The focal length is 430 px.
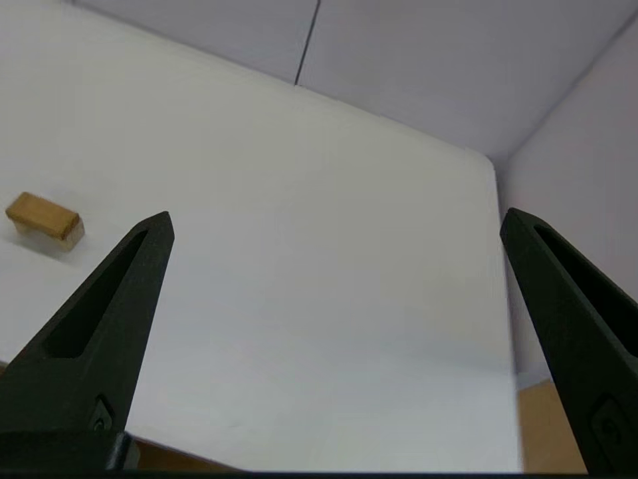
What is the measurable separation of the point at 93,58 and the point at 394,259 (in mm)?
558

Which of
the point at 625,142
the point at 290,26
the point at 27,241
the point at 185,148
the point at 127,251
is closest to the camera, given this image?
the point at 127,251

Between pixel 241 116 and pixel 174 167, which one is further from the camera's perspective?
pixel 241 116

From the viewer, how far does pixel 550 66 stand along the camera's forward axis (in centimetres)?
63.2

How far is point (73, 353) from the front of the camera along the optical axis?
8.1 centimetres

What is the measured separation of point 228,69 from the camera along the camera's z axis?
73.6cm

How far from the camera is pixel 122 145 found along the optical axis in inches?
22.07

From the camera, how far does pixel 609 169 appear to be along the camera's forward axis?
51.2 cm

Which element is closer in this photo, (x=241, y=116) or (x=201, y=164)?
(x=201, y=164)

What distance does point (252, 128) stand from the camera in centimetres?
65.5

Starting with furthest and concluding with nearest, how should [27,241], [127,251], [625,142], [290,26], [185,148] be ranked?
[290,26] > [185,148] > [625,142] > [27,241] > [127,251]

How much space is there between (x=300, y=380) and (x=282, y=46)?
1.710 ft

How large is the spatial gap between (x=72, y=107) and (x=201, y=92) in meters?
0.190

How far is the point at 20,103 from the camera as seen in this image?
0.555m

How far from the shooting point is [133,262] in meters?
0.097

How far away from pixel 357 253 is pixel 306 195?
11.1cm

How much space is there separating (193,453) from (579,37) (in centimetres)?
69.2

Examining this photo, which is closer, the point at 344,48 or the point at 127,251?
the point at 127,251

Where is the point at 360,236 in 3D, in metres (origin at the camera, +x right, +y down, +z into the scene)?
(0.054, -0.004, 0.578)

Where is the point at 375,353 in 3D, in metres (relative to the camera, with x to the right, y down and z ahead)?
(0.062, 0.125, 0.475)

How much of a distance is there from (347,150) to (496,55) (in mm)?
252

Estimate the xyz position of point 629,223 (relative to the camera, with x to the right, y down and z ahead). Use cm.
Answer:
(32.0, -1.7, 45.9)

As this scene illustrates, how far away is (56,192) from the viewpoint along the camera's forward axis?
0.485m
